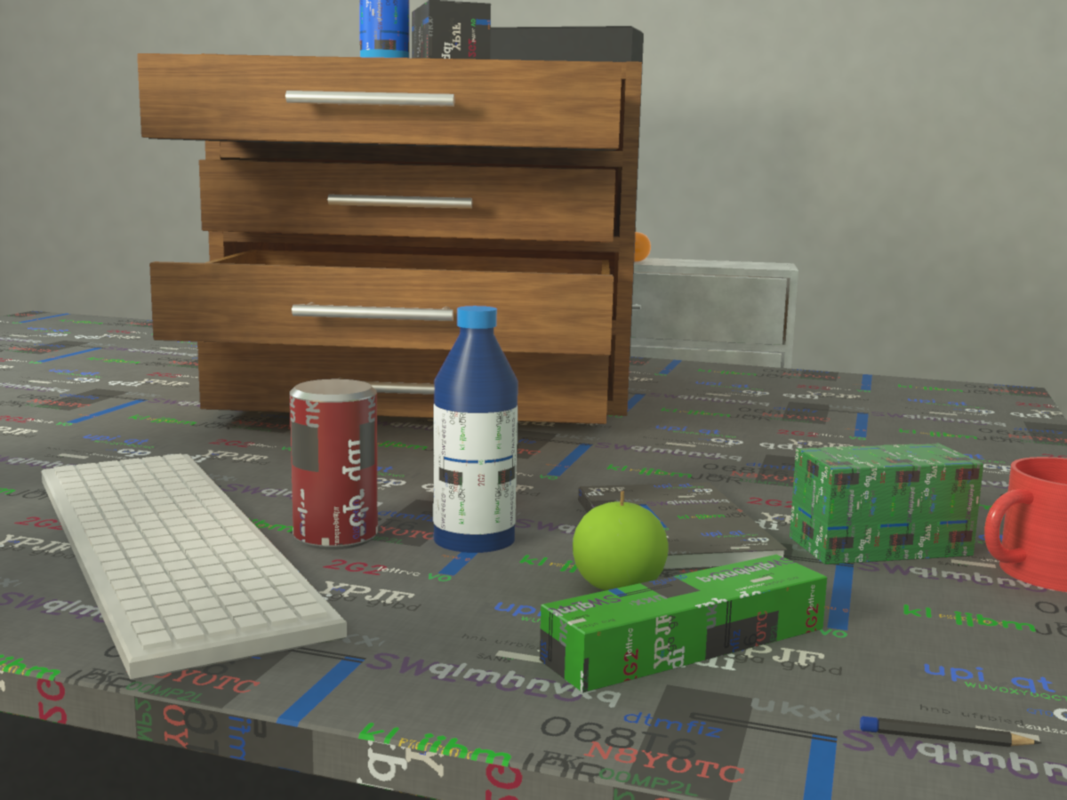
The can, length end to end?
130 millimeters.

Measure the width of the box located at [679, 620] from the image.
58 millimeters.

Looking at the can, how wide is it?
64 millimeters.

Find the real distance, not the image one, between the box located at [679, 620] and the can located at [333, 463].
307 millimeters.

